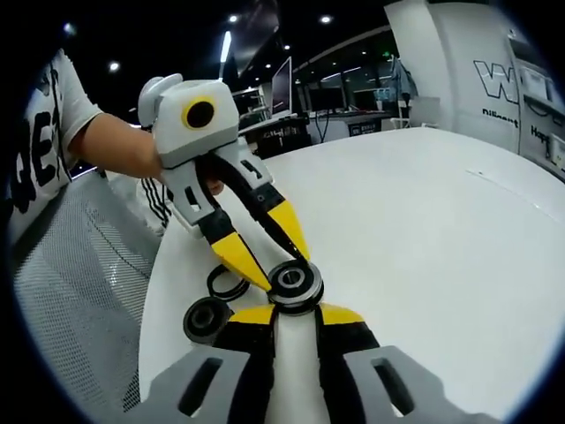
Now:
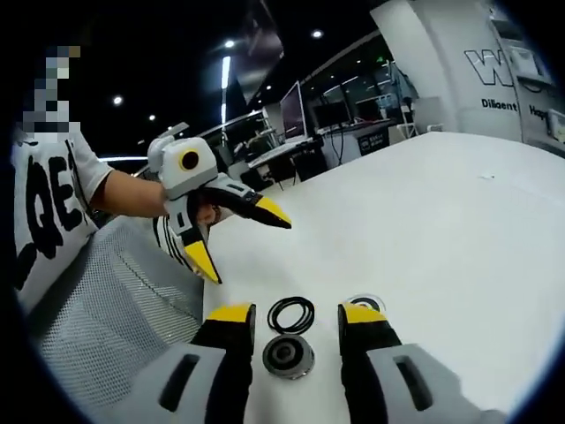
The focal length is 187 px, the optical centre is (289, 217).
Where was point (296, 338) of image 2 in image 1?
[224, 303]
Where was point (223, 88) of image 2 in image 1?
[222, 62]
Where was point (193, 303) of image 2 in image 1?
[149, 263]
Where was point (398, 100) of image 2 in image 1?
[396, 94]
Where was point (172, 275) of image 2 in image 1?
[133, 234]
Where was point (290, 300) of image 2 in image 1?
hidden
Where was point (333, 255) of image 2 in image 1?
hidden
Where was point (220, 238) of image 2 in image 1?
hidden
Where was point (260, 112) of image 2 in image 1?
[256, 90]
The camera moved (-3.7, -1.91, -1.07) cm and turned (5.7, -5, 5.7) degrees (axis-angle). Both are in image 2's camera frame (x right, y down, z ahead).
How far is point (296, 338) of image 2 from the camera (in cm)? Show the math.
Match in image 1: (224, 303)
Lens distortion: too large to triangulate
Depth ~ 13.4 cm
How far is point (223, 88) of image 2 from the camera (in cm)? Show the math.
Match in image 1: (222, 62)
Lens distortion: too large to triangulate
Depth ~ 285.8 cm
